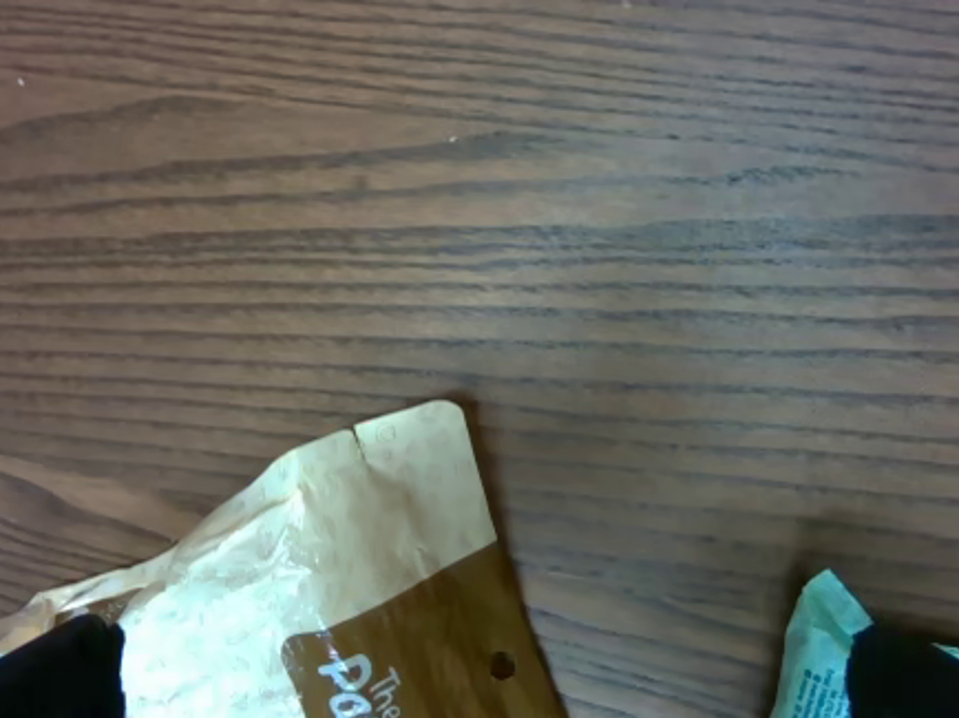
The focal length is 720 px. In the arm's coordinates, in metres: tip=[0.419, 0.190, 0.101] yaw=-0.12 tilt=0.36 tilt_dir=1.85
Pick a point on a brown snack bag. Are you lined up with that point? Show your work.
Brown snack bag: pixel (385, 615)
Where the gripper would land: (563, 484)
Error right in the picture: about -0.043 m
Error up in the picture: about -0.029 m
Picture right, in the arm's axes = (cos(yaw), sin(yaw)) = (cos(-0.12), sin(-0.12)) = (0.993, -0.120)
Picture up, in the arm's axes = (-sin(yaw), cos(yaw)) = (0.120, 0.993)
Move = error right * picture right + error up * picture up = -0.043 * (0.993, -0.120) + (-0.029) * (0.120, 0.993) = (-0.046, -0.024) m
Goal = tip + move = (0.419, 0.190) + (-0.046, -0.024) = (0.373, 0.166) m
Distance to move = sqrt((-0.046)^2 + (-0.024)^2) = 0.052 m
Lined up (within 0.02 m)? 0.052 >= 0.02, so no
